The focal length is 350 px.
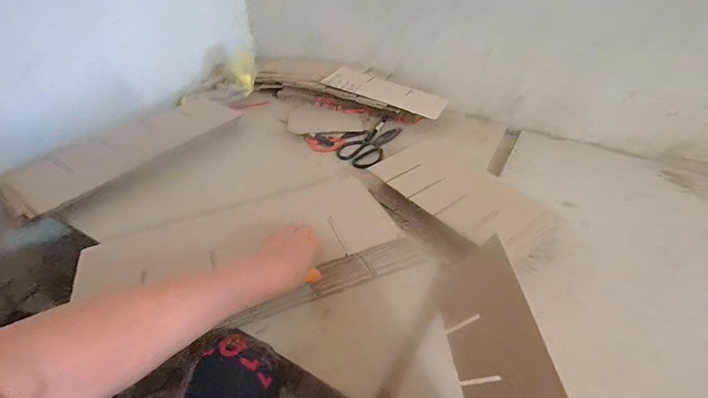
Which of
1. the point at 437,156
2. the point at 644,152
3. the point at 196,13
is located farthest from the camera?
the point at 196,13

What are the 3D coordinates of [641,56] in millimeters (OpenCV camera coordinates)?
(612, -303, 745)

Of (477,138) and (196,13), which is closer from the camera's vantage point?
(477,138)

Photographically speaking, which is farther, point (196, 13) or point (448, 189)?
point (196, 13)

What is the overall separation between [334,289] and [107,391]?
0.308m

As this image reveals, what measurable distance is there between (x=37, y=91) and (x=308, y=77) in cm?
64.0

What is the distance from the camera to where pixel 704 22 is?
67.2cm

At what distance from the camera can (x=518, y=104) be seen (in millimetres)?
902

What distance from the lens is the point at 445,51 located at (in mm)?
908

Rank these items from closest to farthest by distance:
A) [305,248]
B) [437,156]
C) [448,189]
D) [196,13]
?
[305,248] < [448,189] < [437,156] < [196,13]

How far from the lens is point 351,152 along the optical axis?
82.9 centimetres

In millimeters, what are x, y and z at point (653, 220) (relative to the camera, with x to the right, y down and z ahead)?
(590, 43, 689)

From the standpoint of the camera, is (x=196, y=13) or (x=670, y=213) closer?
(x=670, y=213)

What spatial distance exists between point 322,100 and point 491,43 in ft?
1.496

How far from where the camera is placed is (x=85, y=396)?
0.248 m

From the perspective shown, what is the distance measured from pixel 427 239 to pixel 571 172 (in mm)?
429

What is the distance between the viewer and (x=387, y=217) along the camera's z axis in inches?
24.68

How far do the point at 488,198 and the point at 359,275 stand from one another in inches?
10.52

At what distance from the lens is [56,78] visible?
0.717m

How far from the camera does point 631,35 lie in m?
0.739

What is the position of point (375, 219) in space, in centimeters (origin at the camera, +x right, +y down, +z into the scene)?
(3.7, 3.7, 61.8)

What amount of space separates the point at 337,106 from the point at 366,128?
0.131m

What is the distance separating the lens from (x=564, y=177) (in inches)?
30.57
